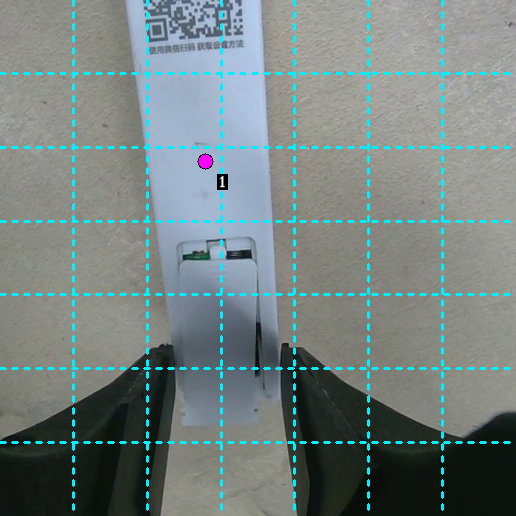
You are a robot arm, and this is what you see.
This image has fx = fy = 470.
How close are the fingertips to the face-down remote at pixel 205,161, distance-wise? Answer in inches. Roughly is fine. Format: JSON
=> {"answer_in": 2}
